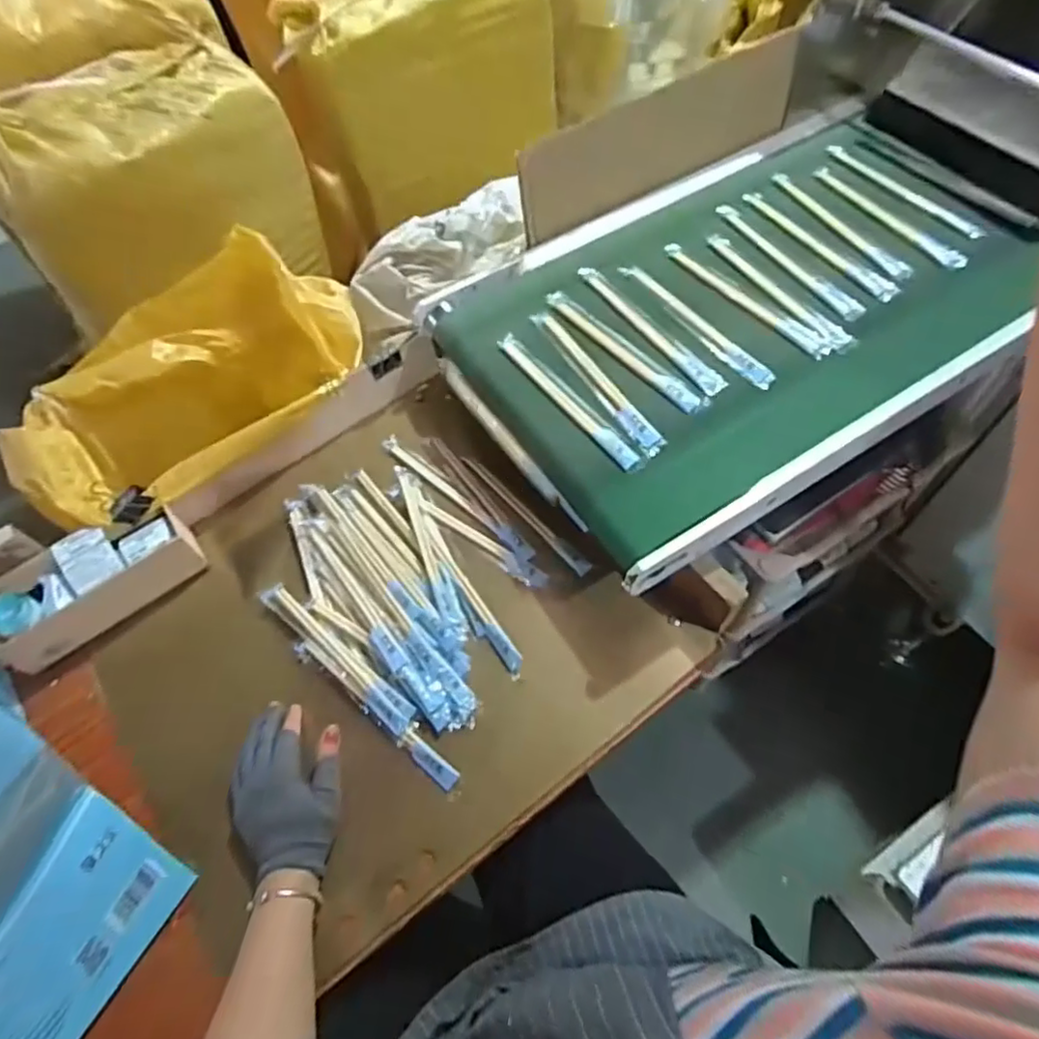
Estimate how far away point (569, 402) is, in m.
0.65
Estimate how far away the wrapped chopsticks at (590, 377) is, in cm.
66.6
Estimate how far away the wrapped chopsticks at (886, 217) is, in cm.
75.2
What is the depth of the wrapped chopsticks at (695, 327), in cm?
69.0
